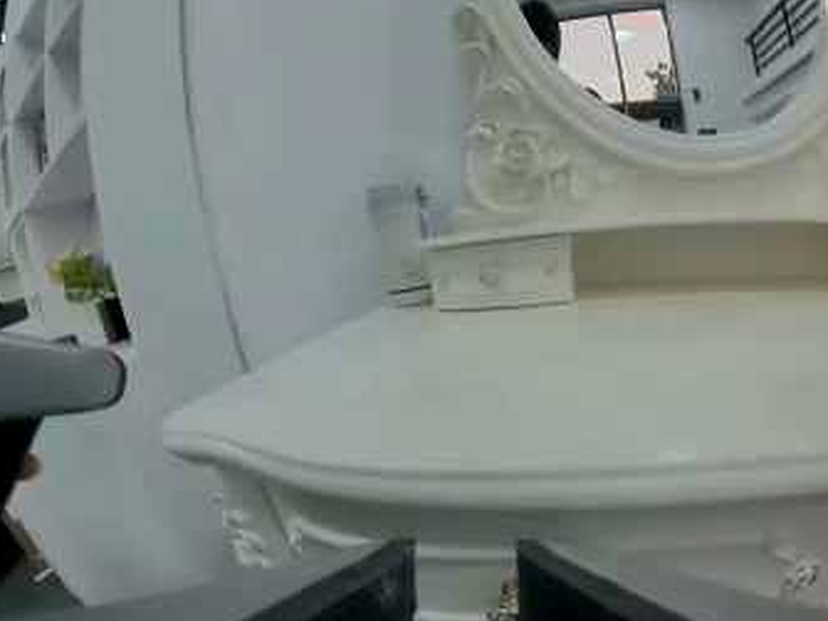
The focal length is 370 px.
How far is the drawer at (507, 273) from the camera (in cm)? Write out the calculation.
True span ≈ 16.8 cm
Edges: (432, 281), (572, 267)
Apparent span = sqrt((572 - 432)^2 + (281 - 267)^2) = 141 px
Depth = focal length * true span / apparent span = 370 * 16.8 / 141 = 44.1 cm
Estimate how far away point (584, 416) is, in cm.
18.5
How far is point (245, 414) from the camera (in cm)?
24.9
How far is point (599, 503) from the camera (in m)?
0.14
